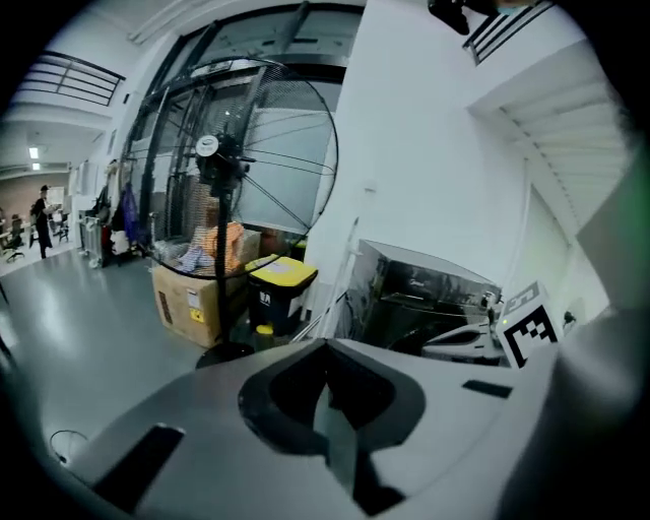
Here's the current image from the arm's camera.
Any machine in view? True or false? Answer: True
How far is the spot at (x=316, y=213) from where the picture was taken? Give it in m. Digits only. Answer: 1.082
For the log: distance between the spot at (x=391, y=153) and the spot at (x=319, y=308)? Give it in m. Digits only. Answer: 1.270
